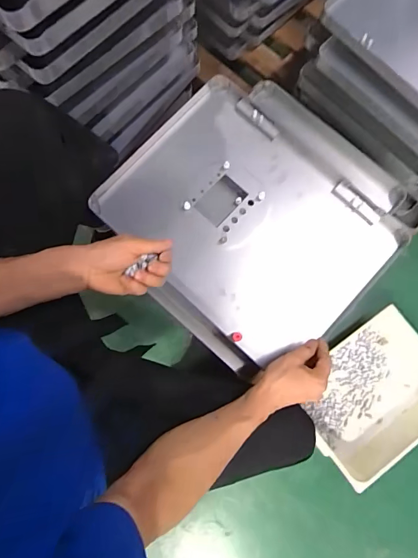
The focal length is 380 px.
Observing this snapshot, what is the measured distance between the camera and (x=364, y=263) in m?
0.700

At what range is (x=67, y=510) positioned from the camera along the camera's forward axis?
1.069 feet

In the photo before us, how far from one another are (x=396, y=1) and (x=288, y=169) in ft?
1.507

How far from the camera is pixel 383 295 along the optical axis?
0.920 metres

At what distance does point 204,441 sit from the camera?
47.7 centimetres

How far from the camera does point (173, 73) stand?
0.844 metres

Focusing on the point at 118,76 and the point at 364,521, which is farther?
the point at 364,521

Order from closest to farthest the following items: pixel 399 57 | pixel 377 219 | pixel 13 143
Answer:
pixel 13 143, pixel 377 219, pixel 399 57

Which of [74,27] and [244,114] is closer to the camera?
[74,27]

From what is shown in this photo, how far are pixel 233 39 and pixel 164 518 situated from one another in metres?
1.111

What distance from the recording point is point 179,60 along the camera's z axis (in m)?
0.835

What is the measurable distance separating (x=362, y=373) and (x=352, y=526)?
36.4 centimetres

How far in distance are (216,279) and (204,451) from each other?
287 millimetres

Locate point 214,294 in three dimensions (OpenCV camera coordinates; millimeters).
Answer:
(9, 26, 651)

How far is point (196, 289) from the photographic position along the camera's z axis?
0.650 metres

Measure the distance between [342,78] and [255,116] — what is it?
20.8cm

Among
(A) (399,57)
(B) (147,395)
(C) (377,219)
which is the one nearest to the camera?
(B) (147,395)

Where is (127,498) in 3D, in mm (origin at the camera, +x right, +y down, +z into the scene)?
(-92, 248, 423)

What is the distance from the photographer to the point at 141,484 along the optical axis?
438 millimetres

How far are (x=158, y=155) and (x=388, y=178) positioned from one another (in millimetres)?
435

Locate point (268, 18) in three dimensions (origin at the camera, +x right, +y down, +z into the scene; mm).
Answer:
(151, -664, 976)

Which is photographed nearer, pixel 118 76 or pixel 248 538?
pixel 118 76

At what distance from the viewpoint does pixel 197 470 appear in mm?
450
